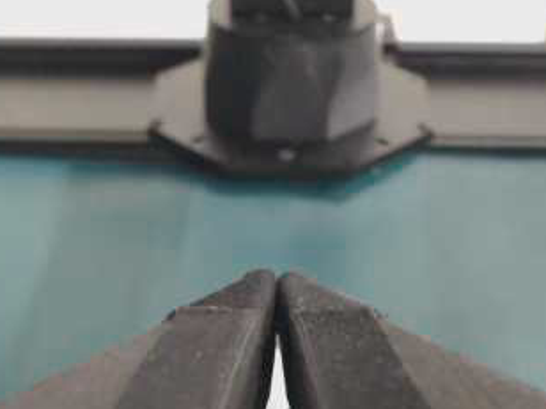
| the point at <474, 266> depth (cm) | 56.8 |
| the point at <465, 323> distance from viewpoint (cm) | 52.1 |
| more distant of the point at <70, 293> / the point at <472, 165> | point at <472, 165> |
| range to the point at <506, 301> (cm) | 53.8 |
